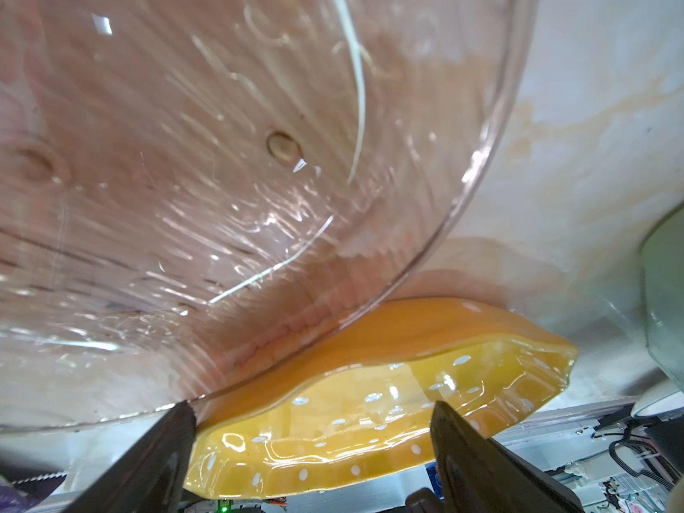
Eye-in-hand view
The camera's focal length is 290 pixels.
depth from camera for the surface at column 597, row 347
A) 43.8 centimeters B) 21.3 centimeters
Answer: B
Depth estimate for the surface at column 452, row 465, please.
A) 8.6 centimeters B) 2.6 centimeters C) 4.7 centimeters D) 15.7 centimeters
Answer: A
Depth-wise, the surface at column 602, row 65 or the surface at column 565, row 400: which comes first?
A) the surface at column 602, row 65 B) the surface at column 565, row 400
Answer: A
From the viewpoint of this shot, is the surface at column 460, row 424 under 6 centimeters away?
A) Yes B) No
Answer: B
